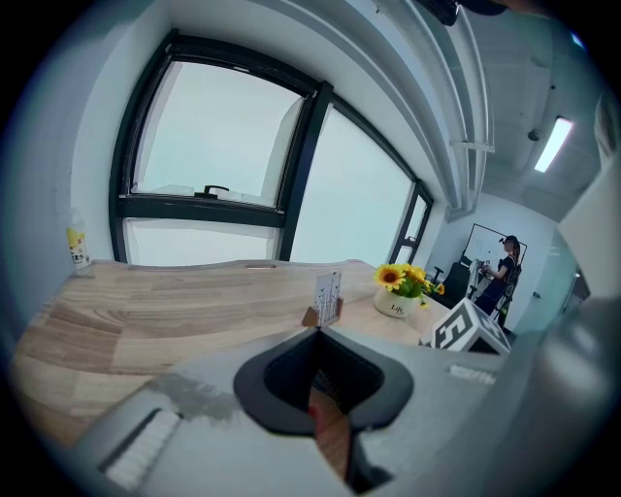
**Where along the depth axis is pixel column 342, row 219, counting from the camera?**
43.8 inches

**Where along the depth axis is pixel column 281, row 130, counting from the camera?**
26.3 inches

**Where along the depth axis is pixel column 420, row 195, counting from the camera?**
65.0 inches

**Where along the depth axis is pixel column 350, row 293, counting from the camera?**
19.9 inches

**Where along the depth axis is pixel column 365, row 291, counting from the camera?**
21.4 inches

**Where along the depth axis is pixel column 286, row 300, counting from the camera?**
15.4 inches

